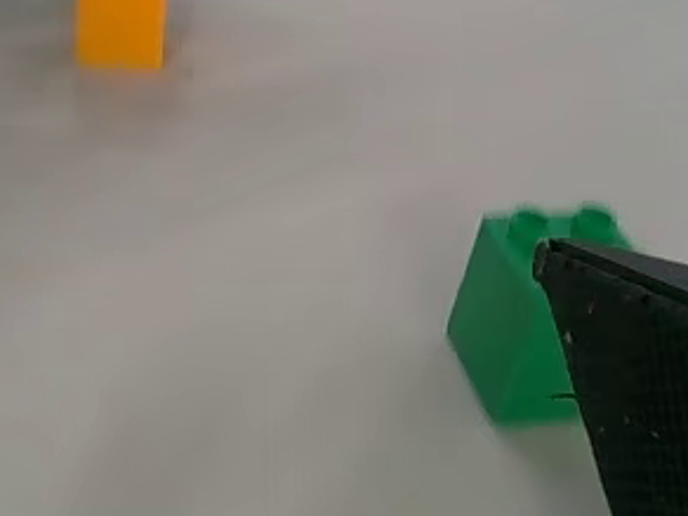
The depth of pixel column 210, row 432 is 205 millimetres.
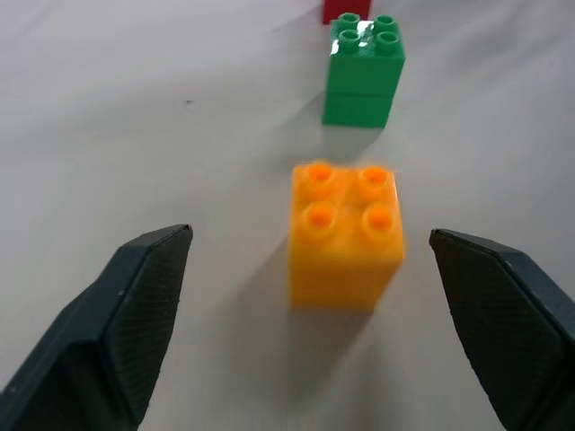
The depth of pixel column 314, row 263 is 93 millimetres.
